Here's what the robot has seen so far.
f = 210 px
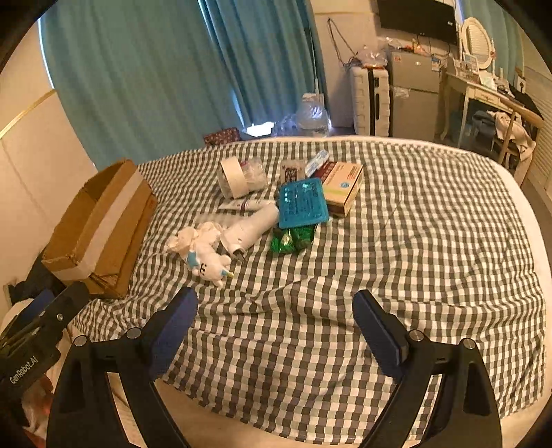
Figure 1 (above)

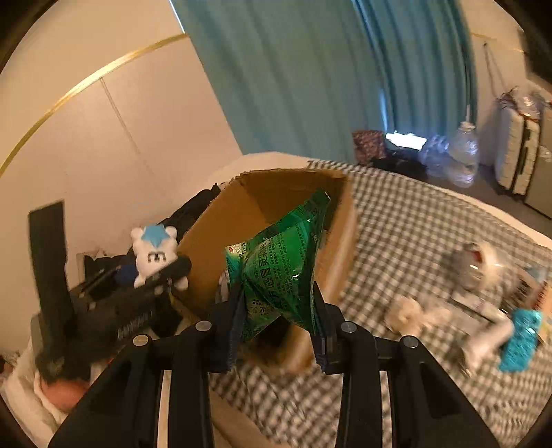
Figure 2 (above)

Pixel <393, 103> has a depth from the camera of 148.8 centimetres.
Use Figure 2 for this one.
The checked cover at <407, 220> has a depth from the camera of 35.6 centimetres.
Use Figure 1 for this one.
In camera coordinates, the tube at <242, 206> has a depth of 37.4 centimetres.
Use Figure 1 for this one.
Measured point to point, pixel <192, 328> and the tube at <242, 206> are 22.2 centimetres apart.
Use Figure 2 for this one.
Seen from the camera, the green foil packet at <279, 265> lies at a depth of 9.8 centimetres.
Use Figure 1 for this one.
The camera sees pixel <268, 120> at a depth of 205.5 centimetres.
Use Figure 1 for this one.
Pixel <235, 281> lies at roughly 30.3 centimetres from the camera.
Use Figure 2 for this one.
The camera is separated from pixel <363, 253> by 35.7 centimetres.
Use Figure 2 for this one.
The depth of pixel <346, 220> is 27.2 centimetres.
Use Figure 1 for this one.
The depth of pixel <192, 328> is 26.1 centimetres.
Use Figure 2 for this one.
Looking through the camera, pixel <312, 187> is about 33.9 centimetres away.
